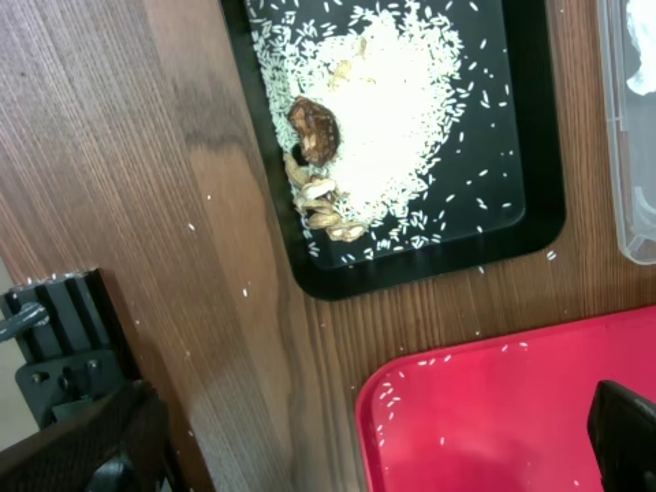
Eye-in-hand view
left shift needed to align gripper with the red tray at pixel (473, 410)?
No.
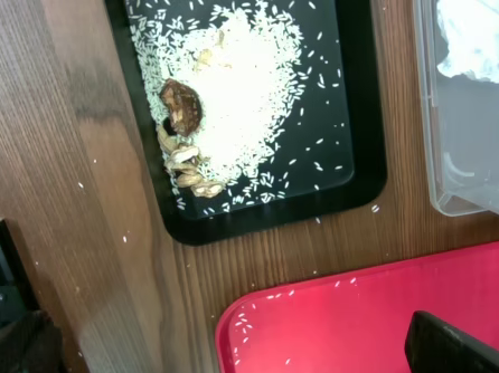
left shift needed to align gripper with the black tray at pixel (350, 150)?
No.
